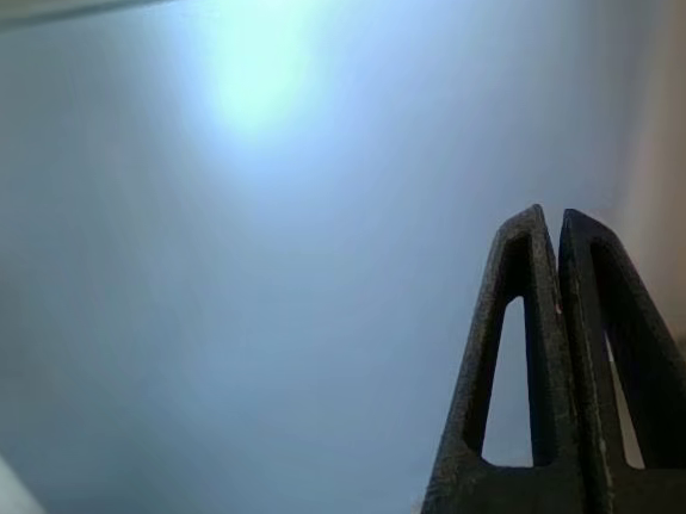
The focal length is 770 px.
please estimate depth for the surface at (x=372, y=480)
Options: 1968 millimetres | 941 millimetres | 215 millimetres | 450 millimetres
941 millimetres
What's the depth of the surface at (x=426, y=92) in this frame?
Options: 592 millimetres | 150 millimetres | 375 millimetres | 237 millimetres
592 millimetres
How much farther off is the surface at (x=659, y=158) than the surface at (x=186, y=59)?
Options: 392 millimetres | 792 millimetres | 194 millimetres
194 millimetres
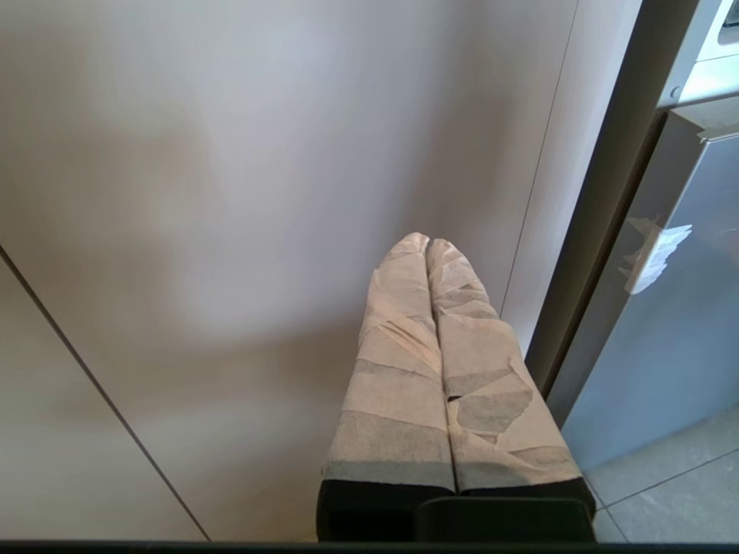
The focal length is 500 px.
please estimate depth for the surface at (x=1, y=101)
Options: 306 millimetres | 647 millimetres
306 millimetres
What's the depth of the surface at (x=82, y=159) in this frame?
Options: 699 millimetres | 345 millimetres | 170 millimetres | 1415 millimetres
345 millimetres
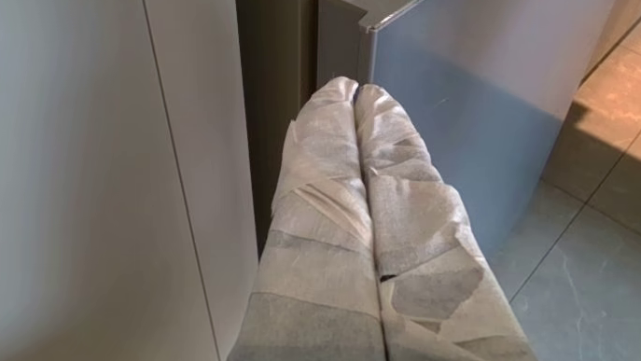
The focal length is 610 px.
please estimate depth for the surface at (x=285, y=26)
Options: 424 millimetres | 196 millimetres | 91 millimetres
424 millimetres
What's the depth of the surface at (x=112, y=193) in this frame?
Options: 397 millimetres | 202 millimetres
397 millimetres
